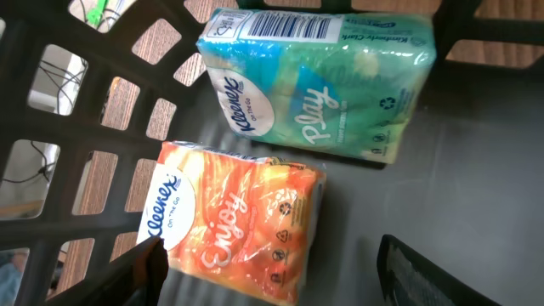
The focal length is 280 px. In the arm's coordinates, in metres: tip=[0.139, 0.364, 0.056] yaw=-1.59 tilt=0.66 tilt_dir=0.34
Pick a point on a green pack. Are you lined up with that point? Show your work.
Green pack: at (318, 76)
Going straight down, the gripper lands at: (274, 248)
Offset right in the picture ≈ 0.019 m
Offset up in the picture ≈ 0.055 m
Picture right, in the arm's axes = (cos(yaw), sin(yaw)) = (cos(-1.59), sin(-1.59)) = (-0.019, -1.000)
Picture up, in the arm's axes = (-sin(yaw), cos(yaw)) = (1.000, -0.019)
Move = offset right * picture right + offset up * picture up = 0.019 * (-0.019, -1.000) + 0.055 * (1.000, -0.019) = (0.055, -0.020) m
New position = tip + move = (0.139, 0.364) + (0.055, -0.020) = (0.194, 0.344) m
Distance to move = sqrt(0.055^2 + (-0.020)^2) = 0.059 m
Lined up (within 0.02 m)? 0.059 >= 0.02, so no
